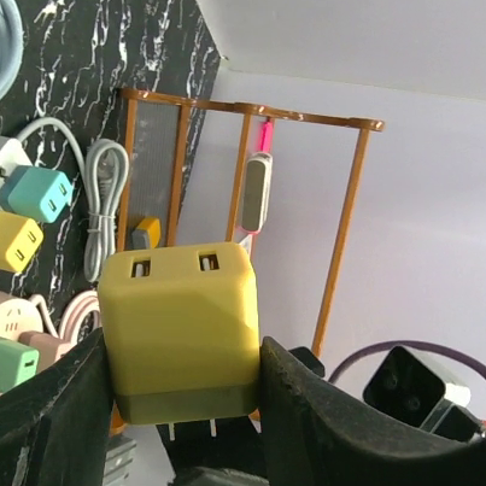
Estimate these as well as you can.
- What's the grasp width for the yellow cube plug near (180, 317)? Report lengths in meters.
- ~0.038m.
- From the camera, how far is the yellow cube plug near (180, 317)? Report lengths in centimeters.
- ~11.8cm.
